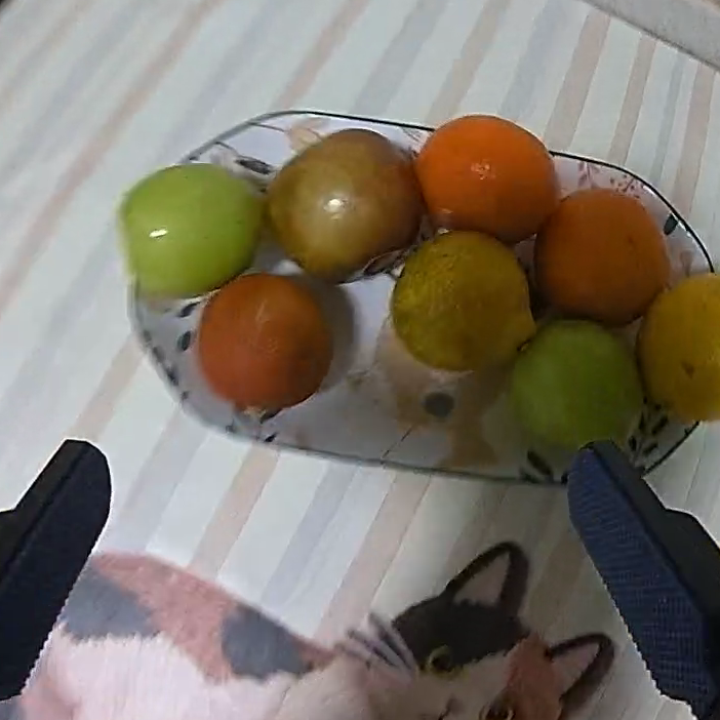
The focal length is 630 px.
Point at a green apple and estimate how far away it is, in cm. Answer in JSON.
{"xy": [191, 230], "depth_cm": 24.0}
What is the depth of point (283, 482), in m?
0.270
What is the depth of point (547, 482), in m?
0.241
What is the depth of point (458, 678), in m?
0.237
